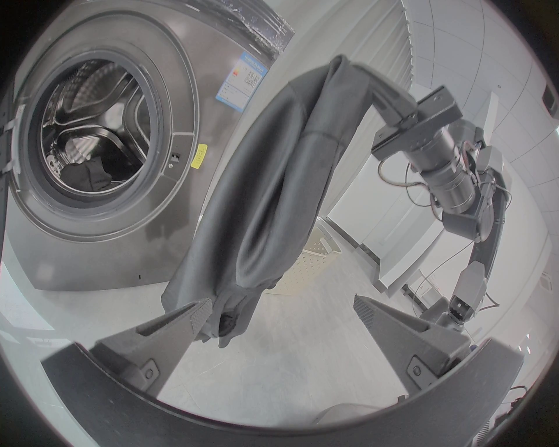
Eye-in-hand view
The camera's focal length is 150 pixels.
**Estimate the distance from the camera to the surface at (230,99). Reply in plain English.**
The surface at (230,99) has a depth from the camera of 0.24 metres.

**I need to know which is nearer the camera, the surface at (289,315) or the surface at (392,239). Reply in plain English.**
From the camera's viewpoint, the closer of the surface at (289,315) and the surface at (392,239) is the surface at (289,315).

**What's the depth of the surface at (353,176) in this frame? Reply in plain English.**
The surface at (353,176) appears at a camera distance of 2.10 metres.

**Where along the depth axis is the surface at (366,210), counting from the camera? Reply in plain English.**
Relative to the camera, the surface at (366,210) sits at a depth of 2.11 metres.

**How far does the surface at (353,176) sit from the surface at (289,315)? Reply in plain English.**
The actual distance between the surface at (289,315) and the surface at (353,176) is close to 2.15 metres.

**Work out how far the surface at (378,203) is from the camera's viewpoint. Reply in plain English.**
From the lens, the surface at (378,203) is about 2.01 metres away.

